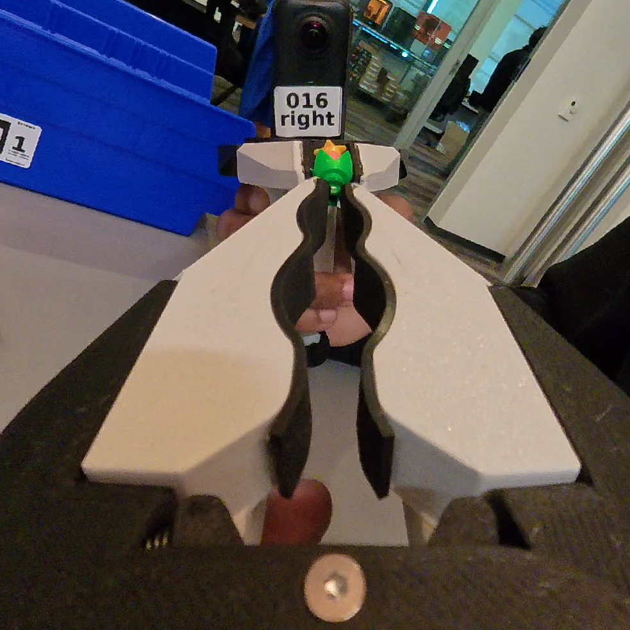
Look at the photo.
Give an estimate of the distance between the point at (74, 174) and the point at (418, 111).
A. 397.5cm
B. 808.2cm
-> A
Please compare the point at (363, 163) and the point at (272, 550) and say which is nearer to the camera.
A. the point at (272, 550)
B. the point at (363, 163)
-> A
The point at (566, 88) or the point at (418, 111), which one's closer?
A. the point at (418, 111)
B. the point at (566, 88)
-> B
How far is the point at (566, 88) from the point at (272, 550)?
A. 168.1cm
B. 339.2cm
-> B
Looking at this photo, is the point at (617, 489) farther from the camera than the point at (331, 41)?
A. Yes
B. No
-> B
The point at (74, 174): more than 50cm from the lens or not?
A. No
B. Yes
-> A
